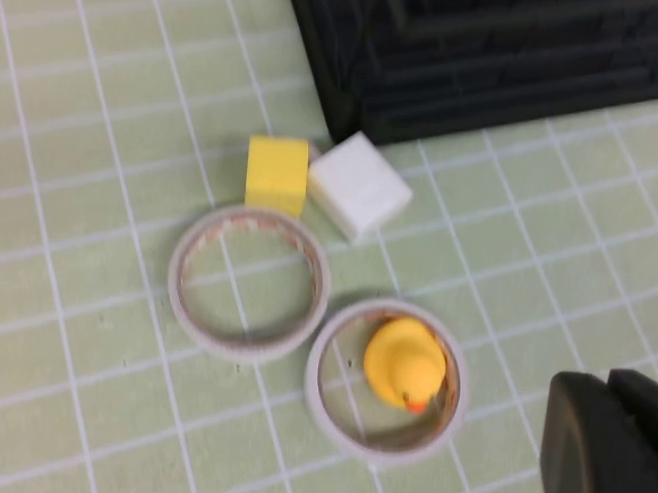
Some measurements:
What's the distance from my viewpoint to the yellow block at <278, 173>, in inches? 16.1
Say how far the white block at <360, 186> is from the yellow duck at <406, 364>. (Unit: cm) 11.3
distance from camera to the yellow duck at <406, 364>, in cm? 37.9
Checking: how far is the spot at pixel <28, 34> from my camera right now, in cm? 45.7
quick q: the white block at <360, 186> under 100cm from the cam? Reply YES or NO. YES
